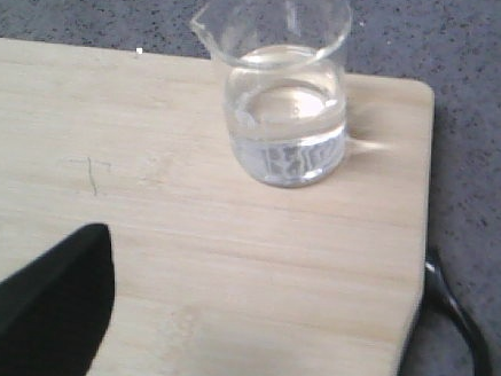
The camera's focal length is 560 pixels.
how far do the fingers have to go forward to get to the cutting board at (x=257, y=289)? 1.8 in
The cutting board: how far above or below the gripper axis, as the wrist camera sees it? down by 1.7 in
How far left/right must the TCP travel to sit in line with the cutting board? left by 0.8 in
